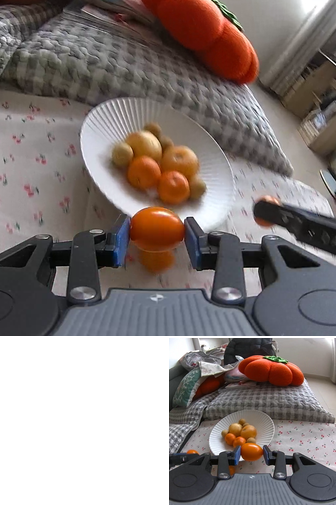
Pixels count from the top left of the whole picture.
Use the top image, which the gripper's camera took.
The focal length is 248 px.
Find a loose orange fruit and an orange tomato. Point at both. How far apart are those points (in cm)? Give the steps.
Loose orange fruit: at (156, 260), depth ≈ 23.6 cm
Orange tomato: at (156, 233), depth ≈ 13.7 cm
Difference across the image ≈ 5.8 cm
Depth difference = 23.6 - 13.7 = 9.9 cm
Straight-line distance = √(difference across the image² + depth difference²) = √(5.8² + 9.9²) = 11.5 cm
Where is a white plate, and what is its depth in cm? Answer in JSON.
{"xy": [104, 124], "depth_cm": 30.7}
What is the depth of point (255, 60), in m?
0.521
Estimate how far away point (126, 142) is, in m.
0.303
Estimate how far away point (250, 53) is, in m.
0.473
